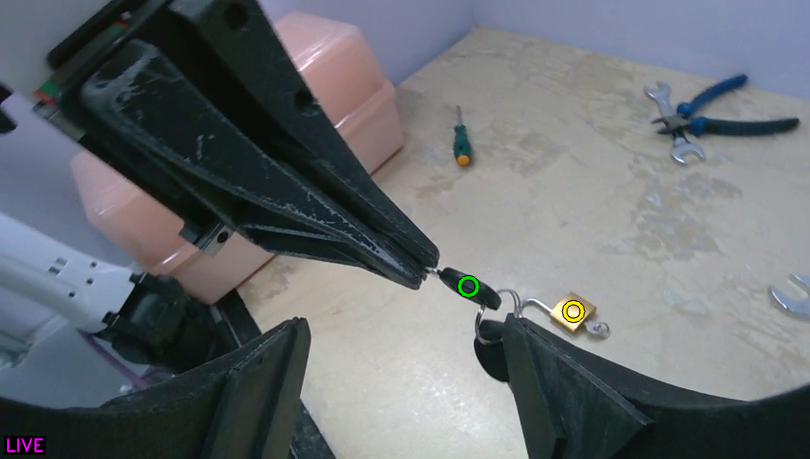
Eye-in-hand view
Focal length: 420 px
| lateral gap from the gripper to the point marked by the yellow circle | Right 17 centimeters |
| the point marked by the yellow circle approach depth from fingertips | 15 centimeters |
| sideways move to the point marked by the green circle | Right 2 centimeters |
